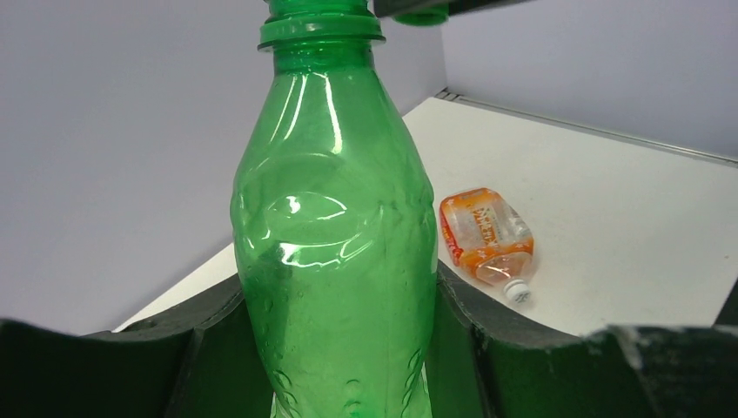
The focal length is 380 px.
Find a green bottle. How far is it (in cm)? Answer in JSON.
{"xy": [334, 217], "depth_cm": 8.0}
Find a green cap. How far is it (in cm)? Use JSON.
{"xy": [305, 19], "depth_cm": 8.0}
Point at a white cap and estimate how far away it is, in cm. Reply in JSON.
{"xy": [516, 291], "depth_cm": 48.9}
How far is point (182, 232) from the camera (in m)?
0.703
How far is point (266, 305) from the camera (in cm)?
8.4
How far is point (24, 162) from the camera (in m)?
0.511
